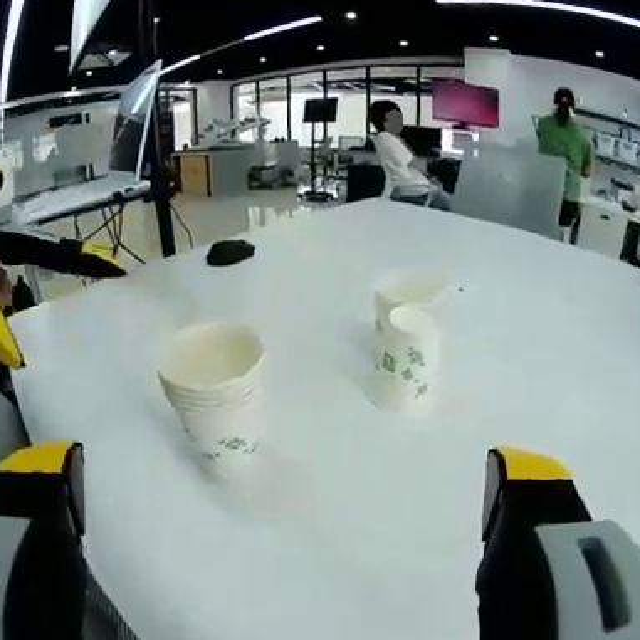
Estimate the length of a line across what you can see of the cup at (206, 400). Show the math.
Physical span ≈ 5.9 cm
Endpoints: (168, 400), (261, 400)
Apparent span = 261 - 168 = 93 px
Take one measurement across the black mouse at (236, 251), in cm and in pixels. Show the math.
Physical span ≈ 9.4 cm
Endpoints: (206, 255), (255, 250)
Apparent span = √((255 - 206)² + (255 - 250)²) = 49 px
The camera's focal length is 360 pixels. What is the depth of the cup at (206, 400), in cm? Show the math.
Depth = focal length × physical span / apparent span = 360 × 5.9 / 93 = 22.8 cm
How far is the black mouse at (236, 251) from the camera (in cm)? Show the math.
Depth = focal length × physical span / apparent span = 360 × 9.4 / 49 = 69.1 cm
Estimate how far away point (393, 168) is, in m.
2.223
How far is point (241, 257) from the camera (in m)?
0.667
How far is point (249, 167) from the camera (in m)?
5.195
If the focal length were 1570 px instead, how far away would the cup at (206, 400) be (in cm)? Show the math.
Depth = focal length × physical span / apparent span = 1570 × 5.9 / 93 = 99.6 cm
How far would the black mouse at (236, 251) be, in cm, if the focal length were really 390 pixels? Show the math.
Depth = focal length × physical span / apparent span = 390 × 9.4 / 49 = 74.8 cm
